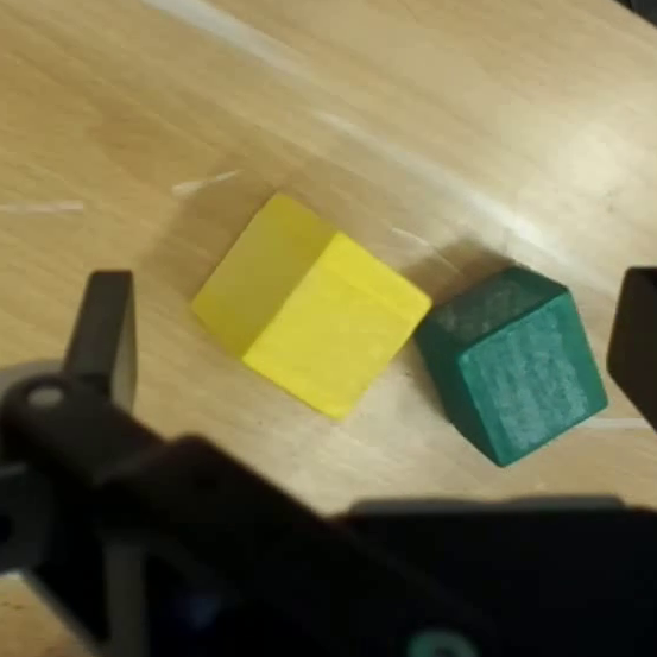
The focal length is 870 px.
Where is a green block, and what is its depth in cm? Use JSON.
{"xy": [501, 341], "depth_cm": 23.3}
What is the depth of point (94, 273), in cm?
15.2
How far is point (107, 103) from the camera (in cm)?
21.8
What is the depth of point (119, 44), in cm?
21.5
